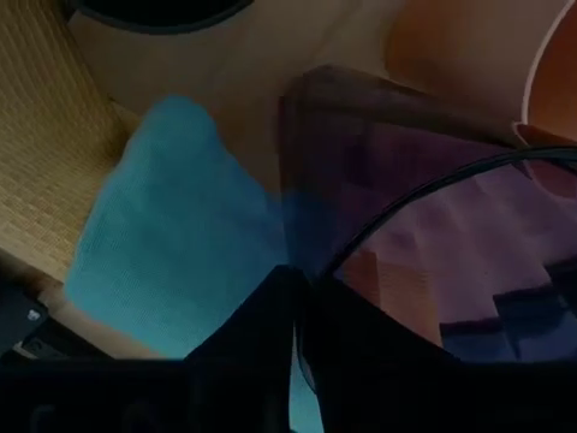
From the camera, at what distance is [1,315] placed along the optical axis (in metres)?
0.313

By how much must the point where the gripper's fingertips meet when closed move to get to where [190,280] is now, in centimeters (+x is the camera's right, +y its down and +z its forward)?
(-3.8, 0.2, 2.4)

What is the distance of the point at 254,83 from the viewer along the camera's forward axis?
24.4 cm

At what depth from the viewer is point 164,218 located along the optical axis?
0.132 m

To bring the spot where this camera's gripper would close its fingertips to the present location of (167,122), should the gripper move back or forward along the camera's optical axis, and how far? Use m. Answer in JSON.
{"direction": "forward", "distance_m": 0.032}

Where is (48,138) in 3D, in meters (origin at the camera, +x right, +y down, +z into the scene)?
(-0.084, -0.027, 0.132)

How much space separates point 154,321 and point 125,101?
15.4 centimetres

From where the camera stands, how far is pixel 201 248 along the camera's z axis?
0.138m

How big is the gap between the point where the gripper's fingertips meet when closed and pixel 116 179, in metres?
0.073

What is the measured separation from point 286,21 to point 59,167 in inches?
6.43

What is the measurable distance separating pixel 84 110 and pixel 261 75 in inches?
4.79

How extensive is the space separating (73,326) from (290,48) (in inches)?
12.02

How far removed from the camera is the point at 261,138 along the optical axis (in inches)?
10.19

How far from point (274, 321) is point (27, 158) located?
0.328ft

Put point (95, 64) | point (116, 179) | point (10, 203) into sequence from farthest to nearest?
1. point (95, 64)
2. point (116, 179)
3. point (10, 203)

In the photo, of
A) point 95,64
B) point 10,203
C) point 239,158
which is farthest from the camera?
point 239,158

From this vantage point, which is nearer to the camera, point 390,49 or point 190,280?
point 190,280

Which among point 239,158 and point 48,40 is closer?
point 48,40

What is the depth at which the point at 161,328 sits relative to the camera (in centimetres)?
13.2

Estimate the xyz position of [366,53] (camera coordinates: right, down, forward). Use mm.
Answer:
(49, -103, 249)

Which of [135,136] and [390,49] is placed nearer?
[135,136]

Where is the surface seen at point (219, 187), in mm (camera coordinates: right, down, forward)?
(-27, -11, 148)

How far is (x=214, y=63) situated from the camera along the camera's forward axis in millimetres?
234

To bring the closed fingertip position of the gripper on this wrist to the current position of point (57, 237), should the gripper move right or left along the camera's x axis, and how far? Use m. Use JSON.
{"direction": "left", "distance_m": 0.074}

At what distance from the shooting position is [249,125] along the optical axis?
25.3 cm

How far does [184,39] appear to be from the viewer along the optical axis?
226 mm

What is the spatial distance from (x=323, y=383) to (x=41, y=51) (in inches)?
5.54
